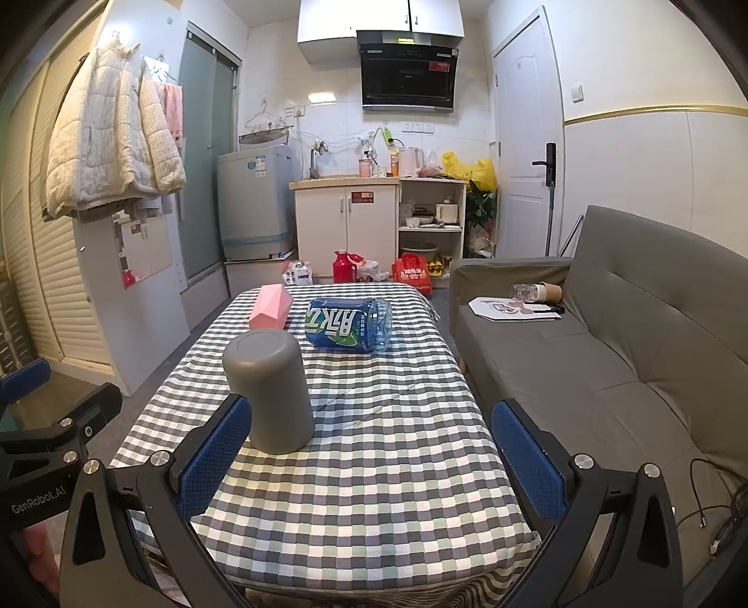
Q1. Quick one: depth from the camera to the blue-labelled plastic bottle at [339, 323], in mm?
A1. 374 millimetres or so.

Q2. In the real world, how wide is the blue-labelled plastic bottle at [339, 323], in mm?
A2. About 72 millimetres.

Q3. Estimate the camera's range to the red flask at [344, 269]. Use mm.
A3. It's roughly 1682 millimetres from the lens.

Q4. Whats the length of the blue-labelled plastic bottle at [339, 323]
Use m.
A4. Approximately 0.115 metres.

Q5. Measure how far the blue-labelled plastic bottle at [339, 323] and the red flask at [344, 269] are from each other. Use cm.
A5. I'd say 134.4 centimetres.

